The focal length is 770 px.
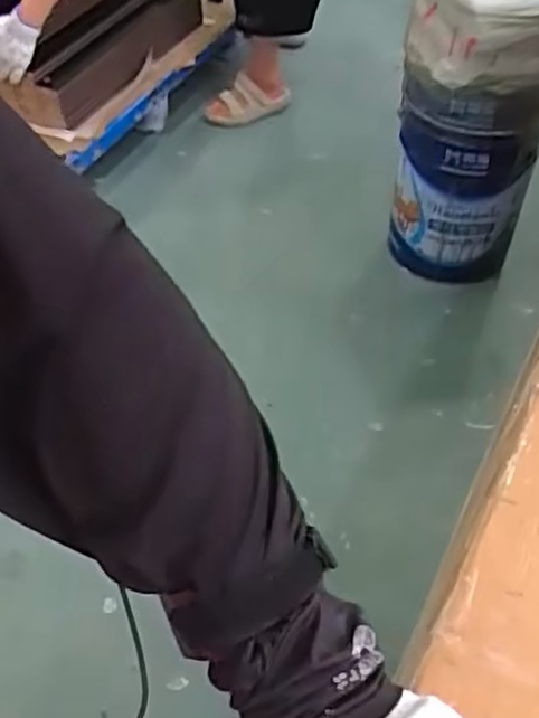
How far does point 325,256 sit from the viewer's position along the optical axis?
175.0cm

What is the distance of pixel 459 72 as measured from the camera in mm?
1226

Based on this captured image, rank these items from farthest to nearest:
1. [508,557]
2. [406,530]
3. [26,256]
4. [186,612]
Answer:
[406,530] → [508,557] → [186,612] → [26,256]

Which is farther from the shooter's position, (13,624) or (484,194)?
(484,194)

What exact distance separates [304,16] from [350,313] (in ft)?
1.998

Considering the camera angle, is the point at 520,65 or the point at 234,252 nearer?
the point at 520,65

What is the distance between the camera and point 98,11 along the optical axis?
5.781 feet

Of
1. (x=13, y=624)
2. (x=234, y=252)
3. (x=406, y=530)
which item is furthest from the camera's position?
(x=234, y=252)

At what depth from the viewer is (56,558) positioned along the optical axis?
1.279m

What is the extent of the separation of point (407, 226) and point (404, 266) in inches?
3.90

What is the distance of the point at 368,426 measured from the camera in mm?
1436

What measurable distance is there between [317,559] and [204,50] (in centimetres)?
181.3

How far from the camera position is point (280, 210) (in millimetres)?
1808

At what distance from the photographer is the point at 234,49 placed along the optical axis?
1.985 meters

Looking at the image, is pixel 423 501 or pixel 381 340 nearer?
pixel 423 501

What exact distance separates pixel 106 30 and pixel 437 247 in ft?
2.814

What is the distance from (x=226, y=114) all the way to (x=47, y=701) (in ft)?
4.673

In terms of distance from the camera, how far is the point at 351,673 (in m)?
0.316

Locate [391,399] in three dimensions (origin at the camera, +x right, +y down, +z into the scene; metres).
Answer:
(0.233, 0.081, 1.465)

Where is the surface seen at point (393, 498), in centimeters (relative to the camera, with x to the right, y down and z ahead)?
(24.1, 27.2, 147.5)

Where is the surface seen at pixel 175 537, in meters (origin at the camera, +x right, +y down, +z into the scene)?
(-0.036, 0.068, 0.287)

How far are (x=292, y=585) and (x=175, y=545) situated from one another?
53 millimetres

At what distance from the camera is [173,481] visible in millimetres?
281
